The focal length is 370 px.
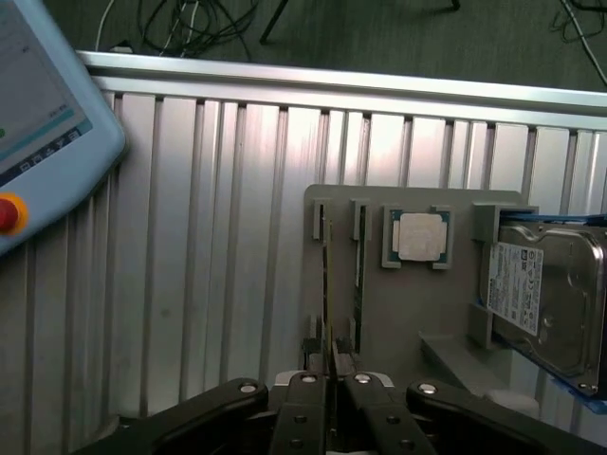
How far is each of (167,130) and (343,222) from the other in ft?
0.624

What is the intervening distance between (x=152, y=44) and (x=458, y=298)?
3.894ft

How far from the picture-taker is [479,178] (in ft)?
1.167

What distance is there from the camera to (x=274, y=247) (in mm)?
361

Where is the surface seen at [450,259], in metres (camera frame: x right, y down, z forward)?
(0.136, 0.025, 0.341)

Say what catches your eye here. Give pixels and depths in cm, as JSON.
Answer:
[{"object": "holder", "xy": [379, 322], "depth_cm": 35.6}, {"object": "counter", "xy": [210, 237], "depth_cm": 36.2}]

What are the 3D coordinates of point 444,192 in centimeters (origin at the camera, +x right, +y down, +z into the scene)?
(13.3, -3.7, 35.0)

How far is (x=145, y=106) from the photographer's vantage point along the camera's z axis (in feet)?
1.163

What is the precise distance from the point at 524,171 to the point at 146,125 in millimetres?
367

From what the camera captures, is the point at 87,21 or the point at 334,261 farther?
the point at 87,21

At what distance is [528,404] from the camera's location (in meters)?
0.222

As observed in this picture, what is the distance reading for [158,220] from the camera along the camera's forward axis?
0.361 meters

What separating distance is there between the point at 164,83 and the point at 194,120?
45 mm

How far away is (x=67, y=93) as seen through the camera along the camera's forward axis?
0.321 metres

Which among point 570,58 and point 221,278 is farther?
point 570,58

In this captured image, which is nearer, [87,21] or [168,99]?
[168,99]

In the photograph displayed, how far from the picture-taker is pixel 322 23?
112.9cm

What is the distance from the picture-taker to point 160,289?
36.4 cm
